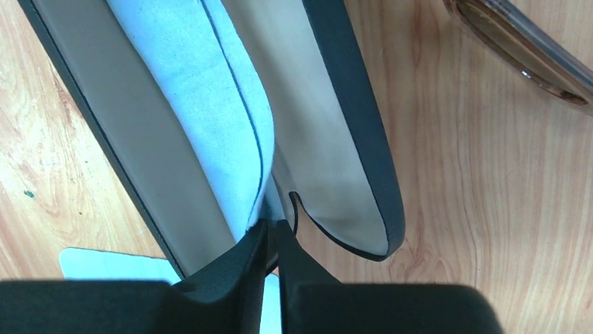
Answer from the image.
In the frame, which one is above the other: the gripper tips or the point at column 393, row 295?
the gripper tips

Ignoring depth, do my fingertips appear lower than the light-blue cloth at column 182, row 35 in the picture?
yes

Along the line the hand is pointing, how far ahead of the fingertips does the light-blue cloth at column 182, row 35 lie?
about 4.3 centimetres

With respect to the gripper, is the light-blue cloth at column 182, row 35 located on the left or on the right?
left

